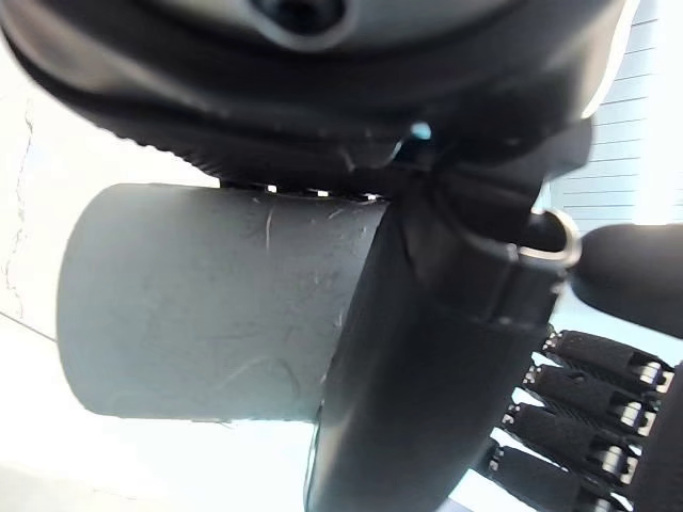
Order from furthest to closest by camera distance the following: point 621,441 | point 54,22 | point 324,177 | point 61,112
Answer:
point 61,112 > point 621,441 > point 324,177 > point 54,22

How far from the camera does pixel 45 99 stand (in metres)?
0.571

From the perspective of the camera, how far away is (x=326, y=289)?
2.99 inches

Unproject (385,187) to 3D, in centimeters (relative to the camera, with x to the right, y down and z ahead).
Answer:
(0.6, -1.7, 7.1)

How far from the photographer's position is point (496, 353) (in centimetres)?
5.5

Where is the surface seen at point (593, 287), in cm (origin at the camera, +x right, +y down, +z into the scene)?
(6.3, 0.5, 8.6)

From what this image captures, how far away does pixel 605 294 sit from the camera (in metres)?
0.084

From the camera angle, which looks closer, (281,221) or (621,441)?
(281,221)

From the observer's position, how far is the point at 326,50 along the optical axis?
0.135 feet

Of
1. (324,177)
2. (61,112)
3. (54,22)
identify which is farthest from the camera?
(61,112)

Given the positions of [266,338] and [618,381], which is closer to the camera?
[266,338]

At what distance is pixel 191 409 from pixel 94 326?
0.029 m

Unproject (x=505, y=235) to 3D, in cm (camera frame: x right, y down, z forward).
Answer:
(2.3, -0.5, 5.0)

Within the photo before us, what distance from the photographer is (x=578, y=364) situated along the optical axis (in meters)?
0.147

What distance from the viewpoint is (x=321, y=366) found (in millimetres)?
76

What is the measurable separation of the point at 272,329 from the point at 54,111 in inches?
31.15

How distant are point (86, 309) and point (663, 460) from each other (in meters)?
0.173

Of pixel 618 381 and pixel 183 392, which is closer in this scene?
pixel 183 392

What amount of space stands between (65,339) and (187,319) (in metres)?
0.027

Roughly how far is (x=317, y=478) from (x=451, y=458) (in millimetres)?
31

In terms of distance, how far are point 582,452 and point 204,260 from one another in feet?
0.487

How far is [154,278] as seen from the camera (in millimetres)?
74

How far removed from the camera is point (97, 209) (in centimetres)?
7.7
